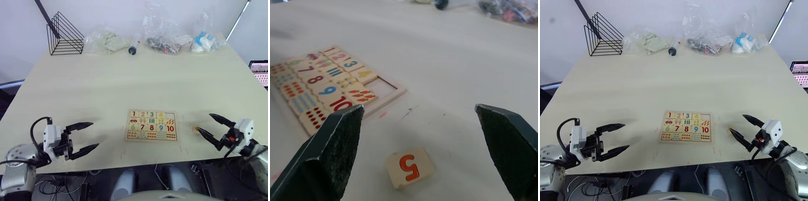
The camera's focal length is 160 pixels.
Tell me which of point x=380, y=138 and the puzzle board located at x=332, y=90 sits nearer to the lens.
=> Point x=380, y=138
Tell me which of point x=331, y=65 and point x=370, y=178 sits nearer to the lens.
=> Point x=370, y=178
Tell me which of point x=443, y=170 and point x=292, y=120 sits nearer to the lens.
=> Point x=443, y=170
Distance from camera to point x=422, y=102: does it exceed 8 centimeters?
=> Yes
